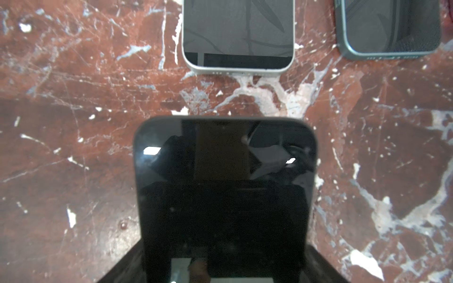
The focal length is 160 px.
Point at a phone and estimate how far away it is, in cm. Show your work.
Location: (238, 34)
Endpoints: (182, 37), (294, 37)
Apparent span = 294 − 182 = 112 px
Physical span ≈ 7.1 cm
Distance = focal length × physical span / apparent span = 160 × 7.1 / 112 = 10.1 cm
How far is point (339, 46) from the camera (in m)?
0.111
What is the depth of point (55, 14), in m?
0.100
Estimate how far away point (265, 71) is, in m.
0.101
